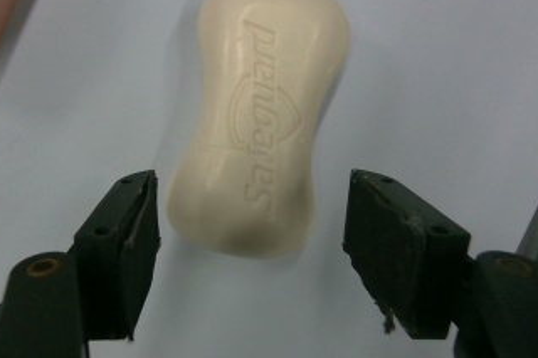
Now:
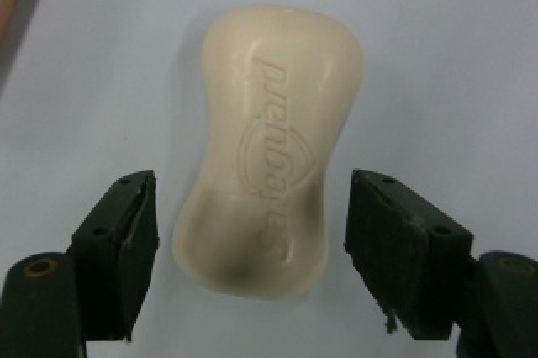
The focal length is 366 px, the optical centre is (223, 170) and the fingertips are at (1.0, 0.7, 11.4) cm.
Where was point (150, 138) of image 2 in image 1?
[148, 107]
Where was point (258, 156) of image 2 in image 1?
[247, 113]
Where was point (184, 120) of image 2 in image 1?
[180, 89]
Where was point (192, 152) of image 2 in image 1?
[187, 120]
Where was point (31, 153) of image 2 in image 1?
[34, 118]
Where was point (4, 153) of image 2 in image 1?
[8, 118]
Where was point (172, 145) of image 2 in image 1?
[168, 113]
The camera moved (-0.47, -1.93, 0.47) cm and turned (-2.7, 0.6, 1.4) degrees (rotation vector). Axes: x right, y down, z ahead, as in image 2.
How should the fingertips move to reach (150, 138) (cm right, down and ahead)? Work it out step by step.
In image 1: (148, 107)
Lens distortion: small
With the camera's turn undone = (148, 107) rotated by (2.7, -0.6, -1.4) degrees = (142, 91)
Parallax in y = 91 − 138 = -47 px
Pixels from centre = 91 − 170 = -79 px
Depth = (focal length × move down − pixels from centre × move ahead) / parallax = (366 × (-1.93) − (-79) × 0.47) / (-47) = (-706.38 − (-37.13)) / (-47) = -669.25 / (-47) = 14.2 cm
Right of the camera = (x − centre x) × depth / focal length = (150 − 223) × 14.2 / 366 = -2.8 cm
Down from the camera = (y − centre y) × depth / focal length = (138 − 170) × 14.2 / 366 = -1.2 cm
Offset = (right, down, depth) − fingertips = (-2.8, -1.2, 14.2) − (1.0, 0.7, 11.4) = (-3.8, -1.9, 2.8) cm
Between the fingers? no
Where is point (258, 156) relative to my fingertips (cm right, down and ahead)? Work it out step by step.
In image 1: (247, 113)
Lens distortion: small
With the camera's turn undone = (247, 113) rotated by (2.7, -0.6, -1.4) degrees = (242, 95)
Parallax in y = 95 − 156 = -61 px
Pixels from centre = 95 − 170 = -75 px
Depth = (focal length × move down − pixels from centre × move ahead) / parallax = (366 × (-1.93) − (-75) × 0.47) / (-61) = (-706.38 − (-35.25)) / (-61) = -671.13 / (-61) = 11.0 cm
Right of the camera = (x − centre x) × depth / focal length = (258 − 223) × 11.0 / 366 = 1.1 cm
Down from the camera = (y − centre y) × depth / focal length = (156 − 170) × 11.0 / 366 = -0.4 cm
Offset = (right, down, depth) − fingertips = (1.1, -0.4, 11.0) − (1.0, 0.7, 11.4) = (0.1, -1.1, -0.4) cm
Between the fingers? maybe
